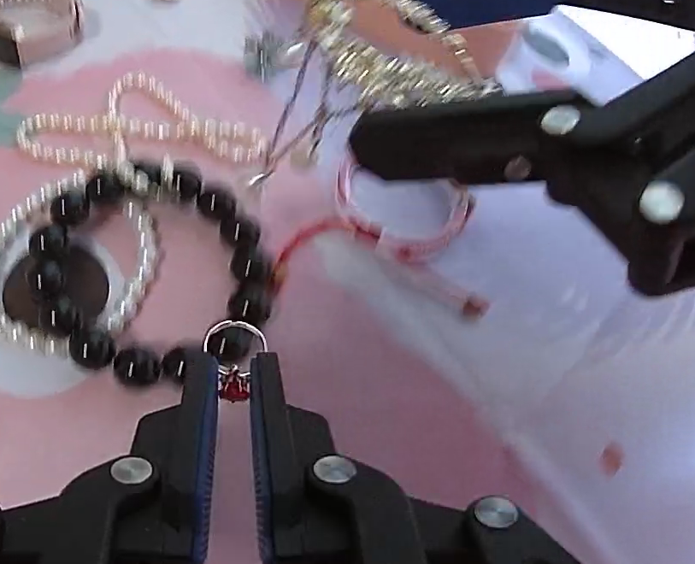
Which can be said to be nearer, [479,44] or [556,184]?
[556,184]

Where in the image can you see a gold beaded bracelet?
(369, 46)

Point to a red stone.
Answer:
(235, 389)

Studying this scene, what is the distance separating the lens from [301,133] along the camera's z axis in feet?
0.746

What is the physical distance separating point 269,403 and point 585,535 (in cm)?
15.8

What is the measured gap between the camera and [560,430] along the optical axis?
0.650ft

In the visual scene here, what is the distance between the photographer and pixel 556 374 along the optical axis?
0.210m

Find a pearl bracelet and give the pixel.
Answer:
(70, 251)

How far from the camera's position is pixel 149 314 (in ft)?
0.576

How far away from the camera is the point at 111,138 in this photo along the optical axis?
0.207 meters

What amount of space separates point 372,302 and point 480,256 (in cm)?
5.8

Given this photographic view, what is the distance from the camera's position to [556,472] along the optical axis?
0.189m

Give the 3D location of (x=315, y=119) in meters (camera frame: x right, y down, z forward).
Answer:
(-0.014, -0.076, 0.237)

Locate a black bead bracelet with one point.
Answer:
(164, 277)

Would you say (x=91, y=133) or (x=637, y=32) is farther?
(x=637, y=32)

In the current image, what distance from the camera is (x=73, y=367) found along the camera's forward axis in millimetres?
159

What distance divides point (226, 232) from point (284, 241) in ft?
0.084

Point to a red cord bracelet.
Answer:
(408,217)

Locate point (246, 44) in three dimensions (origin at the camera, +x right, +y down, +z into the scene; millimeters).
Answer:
(-48, -119, 241)

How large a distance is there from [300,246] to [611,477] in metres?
0.167

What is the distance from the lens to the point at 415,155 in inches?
4.27

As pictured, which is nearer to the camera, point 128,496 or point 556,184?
point 128,496

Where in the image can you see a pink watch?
(27, 20)
